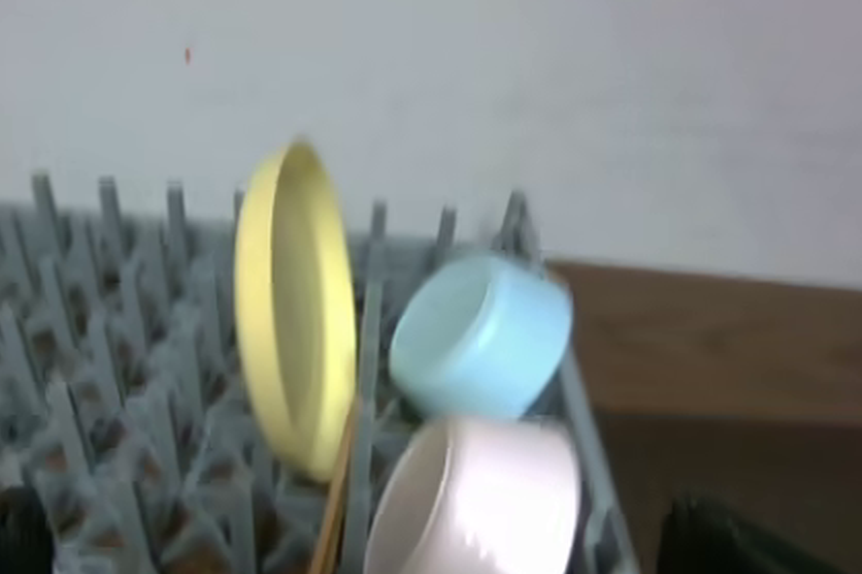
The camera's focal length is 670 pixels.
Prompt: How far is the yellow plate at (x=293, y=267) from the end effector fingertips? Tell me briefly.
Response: roughly 32.9 centimeters

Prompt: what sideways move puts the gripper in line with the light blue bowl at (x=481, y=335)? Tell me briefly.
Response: 7.2 centimeters to the right to line up with the light blue bowl at (x=481, y=335).

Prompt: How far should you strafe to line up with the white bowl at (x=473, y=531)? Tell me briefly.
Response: It comes to 4.8 centimeters to the right.

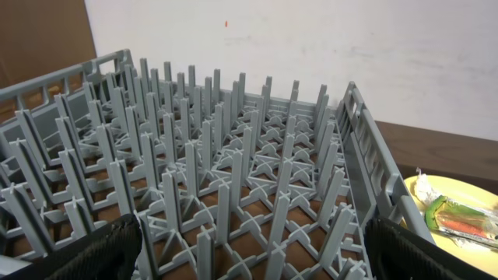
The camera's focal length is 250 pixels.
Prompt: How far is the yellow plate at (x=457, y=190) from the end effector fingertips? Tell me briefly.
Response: roughly 40.6 centimeters

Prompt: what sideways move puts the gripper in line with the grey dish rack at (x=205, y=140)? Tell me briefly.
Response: 6.0 centimeters to the left to line up with the grey dish rack at (x=205, y=140).

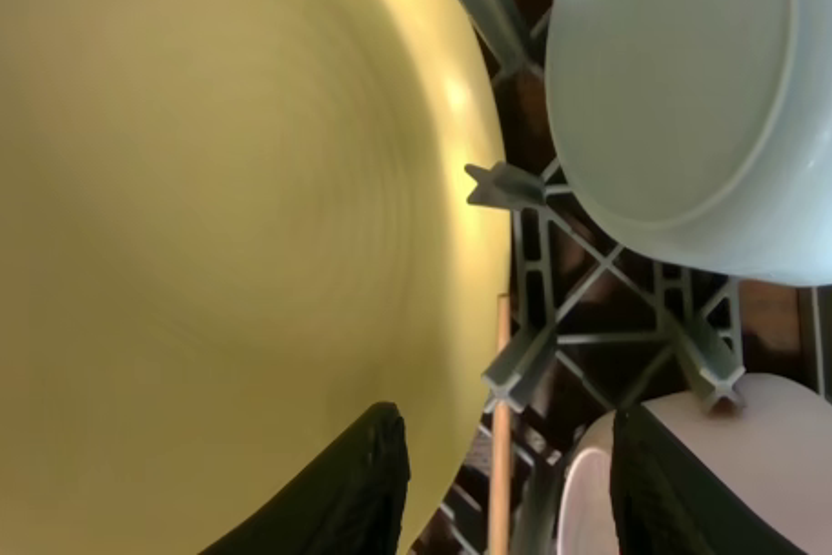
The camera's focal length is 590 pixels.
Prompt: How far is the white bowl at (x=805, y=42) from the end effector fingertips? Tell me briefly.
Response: roughly 8.7 centimeters

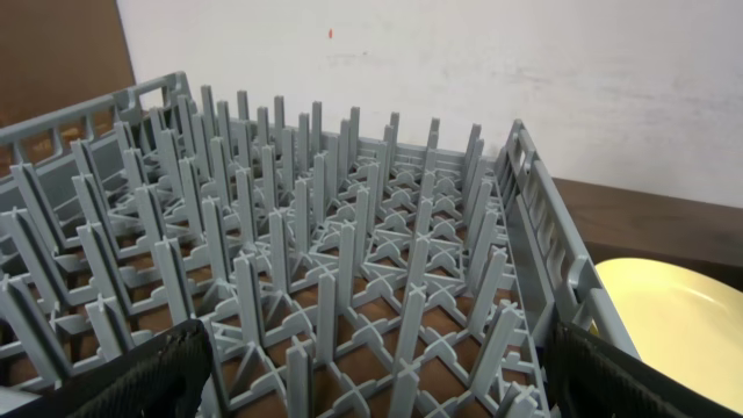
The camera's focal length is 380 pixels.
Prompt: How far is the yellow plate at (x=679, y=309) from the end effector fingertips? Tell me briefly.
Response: roughly 38.8 centimeters

